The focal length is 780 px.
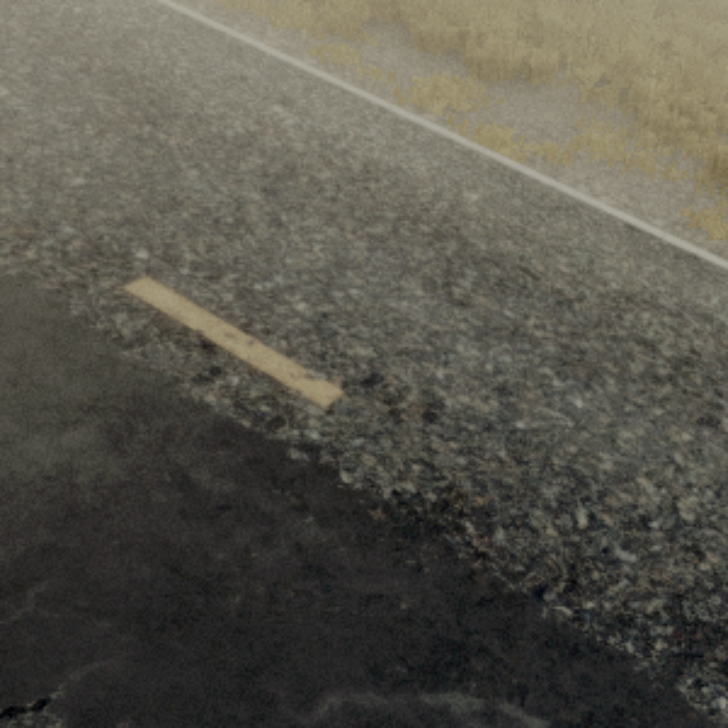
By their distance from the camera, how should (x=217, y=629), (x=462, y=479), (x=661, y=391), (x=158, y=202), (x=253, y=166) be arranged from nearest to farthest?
(x=217, y=629), (x=462, y=479), (x=661, y=391), (x=158, y=202), (x=253, y=166)

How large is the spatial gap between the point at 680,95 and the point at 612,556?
21.4 feet

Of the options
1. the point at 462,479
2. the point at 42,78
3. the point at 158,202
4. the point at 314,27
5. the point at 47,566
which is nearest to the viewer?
the point at 47,566

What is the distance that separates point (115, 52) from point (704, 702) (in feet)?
23.7

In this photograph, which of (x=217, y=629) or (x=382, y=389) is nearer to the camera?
(x=217, y=629)

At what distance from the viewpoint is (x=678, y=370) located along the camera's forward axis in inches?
194

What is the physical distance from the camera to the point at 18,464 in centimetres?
396

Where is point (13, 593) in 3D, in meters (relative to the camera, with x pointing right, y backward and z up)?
(-1.41, -3.42, -0.97)

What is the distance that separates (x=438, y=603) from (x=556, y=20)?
8272 mm

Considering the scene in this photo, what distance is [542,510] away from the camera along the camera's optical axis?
3850 millimetres

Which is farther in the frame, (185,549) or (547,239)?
(547,239)

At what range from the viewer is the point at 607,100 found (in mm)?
9012

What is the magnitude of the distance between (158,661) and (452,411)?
2031 mm

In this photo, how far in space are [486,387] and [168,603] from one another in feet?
7.08

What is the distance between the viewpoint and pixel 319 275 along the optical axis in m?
5.37

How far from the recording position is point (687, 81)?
8948 mm

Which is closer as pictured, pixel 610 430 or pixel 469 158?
pixel 610 430

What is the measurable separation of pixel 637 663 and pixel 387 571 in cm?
122

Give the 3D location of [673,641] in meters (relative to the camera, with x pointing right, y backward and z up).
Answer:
(1.42, -3.25, -1.28)

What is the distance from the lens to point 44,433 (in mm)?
4125

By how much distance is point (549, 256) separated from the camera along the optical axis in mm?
5938

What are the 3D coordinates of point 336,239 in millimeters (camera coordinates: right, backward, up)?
(-142, -5748, 822)

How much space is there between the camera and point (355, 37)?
960cm
